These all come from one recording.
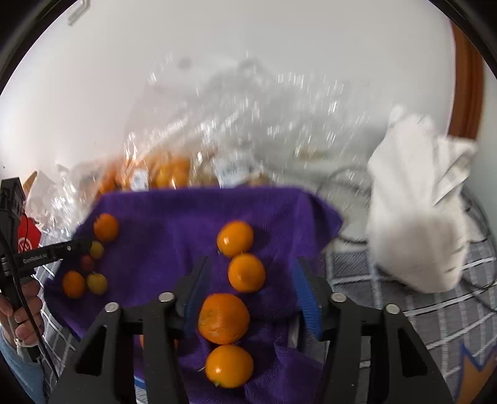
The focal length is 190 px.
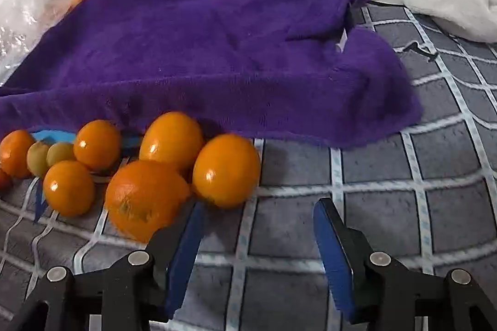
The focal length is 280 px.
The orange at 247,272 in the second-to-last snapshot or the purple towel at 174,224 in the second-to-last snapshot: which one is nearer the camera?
the orange
